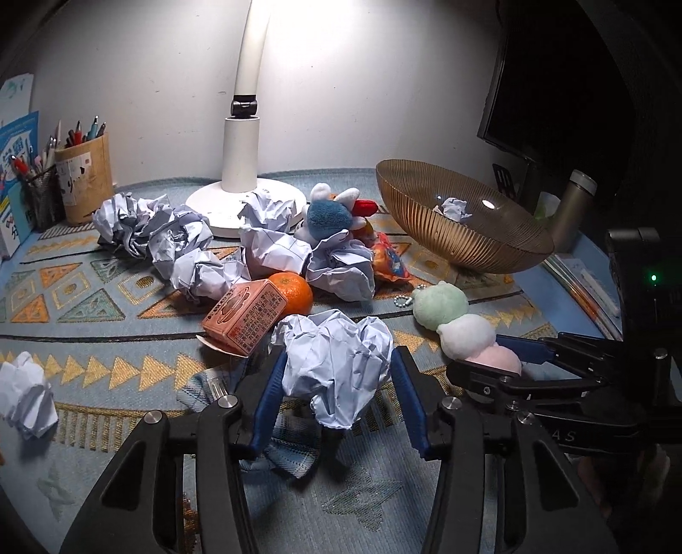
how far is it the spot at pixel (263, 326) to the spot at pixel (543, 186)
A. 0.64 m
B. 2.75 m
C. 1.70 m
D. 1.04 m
A.
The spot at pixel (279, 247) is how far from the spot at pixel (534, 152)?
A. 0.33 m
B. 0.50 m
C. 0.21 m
B.
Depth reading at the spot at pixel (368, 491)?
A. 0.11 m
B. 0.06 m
A.
